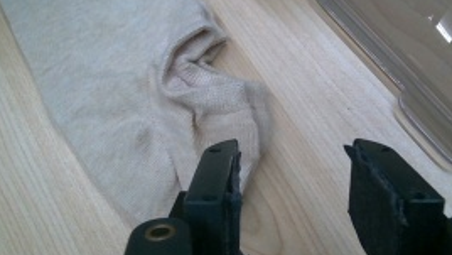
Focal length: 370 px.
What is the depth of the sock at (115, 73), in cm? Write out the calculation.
Physical size ≈ 9.1 cm
Endpoints: (51, 117), (209, 11)
Size in the image = √((209 - 51)² + (117 - 11)²) = 190 px
Distance = focal length · physical size / size in the image = 370 · 9.1 / 190 = 17.7 cm
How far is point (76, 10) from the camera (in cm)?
18.9
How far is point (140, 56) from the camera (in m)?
0.180
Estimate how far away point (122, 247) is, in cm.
15.2
